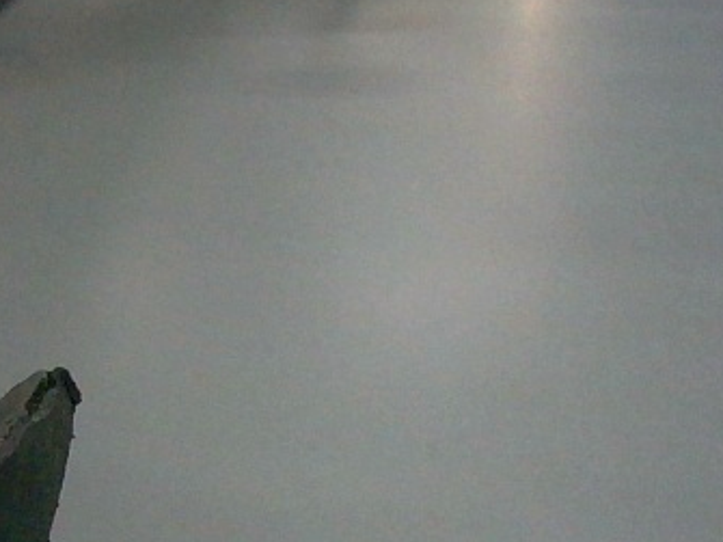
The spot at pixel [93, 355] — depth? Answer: It's 0.970 m away.
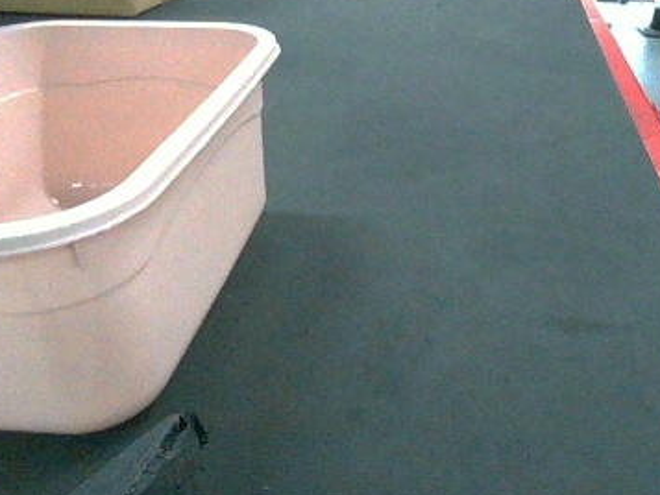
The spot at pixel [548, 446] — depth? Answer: It's 0.382 m away.
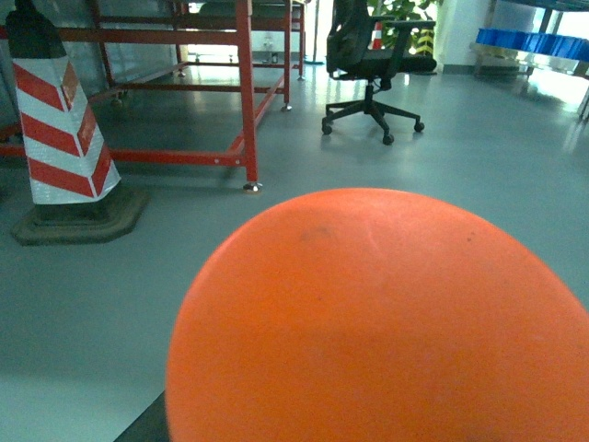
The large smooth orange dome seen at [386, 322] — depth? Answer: It's 0.067 m away.
